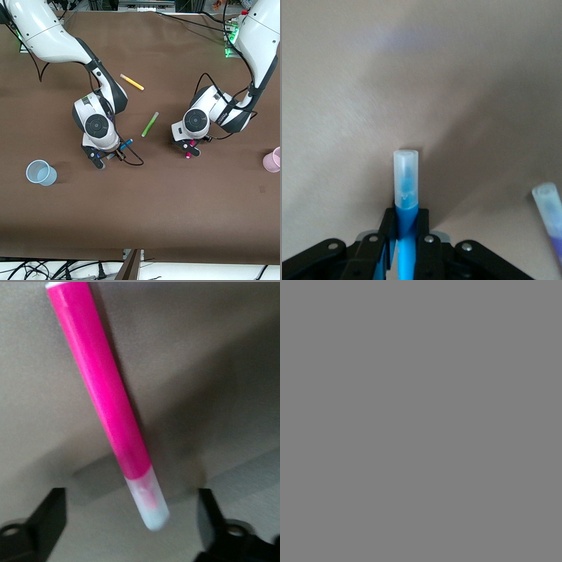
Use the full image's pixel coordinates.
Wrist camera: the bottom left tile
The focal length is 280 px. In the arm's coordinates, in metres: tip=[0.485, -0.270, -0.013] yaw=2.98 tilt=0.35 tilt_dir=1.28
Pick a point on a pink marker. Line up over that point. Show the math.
Pink marker: at (105, 392)
Spot straight below the gripper: (131, 499)
Gap right in the image ≈ -0.007 m
Gap up in the image ≈ 0.078 m
Image right, in the arm's axes = (cos(yaw), sin(yaw)) = (cos(2.98), sin(2.98)) = (-0.987, 0.161)
Image up, in the arm's axes = (-sin(yaw), cos(yaw)) = (-0.161, -0.987)
Move = gap right × image right + gap up × image up = -0.007 × (-0.987, 0.161) + 0.078 × (-0.161, -0.987) = (-0.006, -0.078) m
New position = tip + move = (0.485, -0.270) + (-0.006, -0.078) = (0.479, -0.348) m
Length of the move = √((-0.006)² + (-0.078)²) = 0.078 m
Lined up before the move (within 0.02 m)? 0.078 ≥ 0.02, so no
